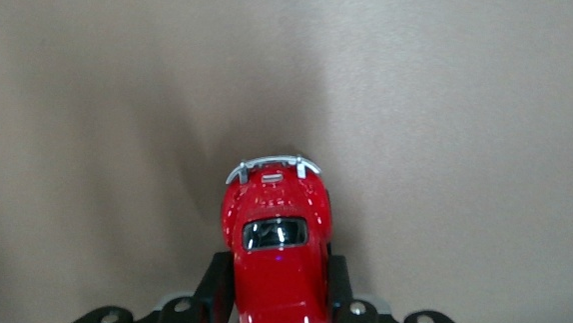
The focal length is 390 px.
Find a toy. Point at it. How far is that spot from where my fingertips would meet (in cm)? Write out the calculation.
Where the fingertips would meet: at (282, 278), depth: about 16.4 cm
Toy: at (276, 211), depth: about 14.7 cm
Forward = object depth - fingertip depth = 14.7 - 16.4 = -1.7 cm
Right of the fingertips: about -0.1 cm
Down from the fingertips: about -3.2 cm
Straight-line distance = sqrt(forward^2 + right^2 + down^2) = sqrt((-1.7)^2 + (-0.1)^2 + (-3.2)^2) = 3.6 cm
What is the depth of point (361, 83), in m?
0.169
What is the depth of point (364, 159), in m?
0.174
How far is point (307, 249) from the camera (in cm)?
14.3
